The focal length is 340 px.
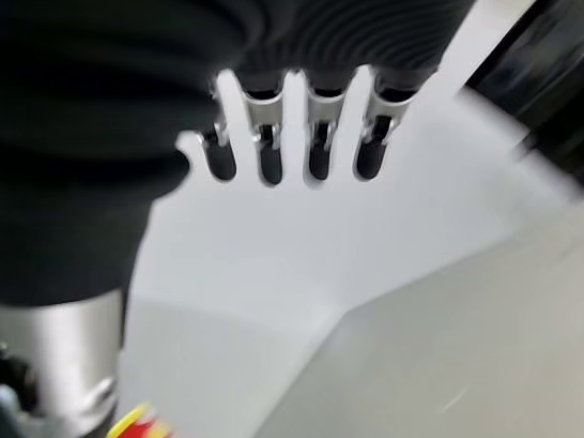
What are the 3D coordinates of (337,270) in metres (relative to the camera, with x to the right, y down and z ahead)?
(0.110, 0.125, 0.809)

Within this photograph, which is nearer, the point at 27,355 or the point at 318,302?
the point at 27,355

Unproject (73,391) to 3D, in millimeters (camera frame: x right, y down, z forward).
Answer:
(-42, 33, 63)

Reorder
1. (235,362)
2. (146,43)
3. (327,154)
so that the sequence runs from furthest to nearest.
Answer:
(235,362)
(327,154)
(146,43)

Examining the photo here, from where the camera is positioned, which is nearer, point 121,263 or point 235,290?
point 121,263

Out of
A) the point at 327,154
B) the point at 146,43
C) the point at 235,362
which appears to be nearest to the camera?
the point at 146,43

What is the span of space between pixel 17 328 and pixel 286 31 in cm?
7.5

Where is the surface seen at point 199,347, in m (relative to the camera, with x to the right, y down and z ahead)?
(-0.201, 0.280, 0.718)

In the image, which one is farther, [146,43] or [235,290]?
[235,290]

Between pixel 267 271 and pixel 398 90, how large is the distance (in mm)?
671

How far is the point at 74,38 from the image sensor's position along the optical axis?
0.047 meters

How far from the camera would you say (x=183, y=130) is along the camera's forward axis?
6.2 centimetres

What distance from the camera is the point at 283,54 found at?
0.273 feet

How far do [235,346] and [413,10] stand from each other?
29.82 inches

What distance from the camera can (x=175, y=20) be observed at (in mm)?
51

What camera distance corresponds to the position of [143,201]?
0.200 ft

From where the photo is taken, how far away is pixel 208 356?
722 millimetres

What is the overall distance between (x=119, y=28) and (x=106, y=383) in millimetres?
66

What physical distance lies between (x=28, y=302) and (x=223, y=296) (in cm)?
70.8

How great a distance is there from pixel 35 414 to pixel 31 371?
0.039ft

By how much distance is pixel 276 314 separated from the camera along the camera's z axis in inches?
30.25

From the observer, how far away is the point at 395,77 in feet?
0.369

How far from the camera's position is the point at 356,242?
0.822 metres
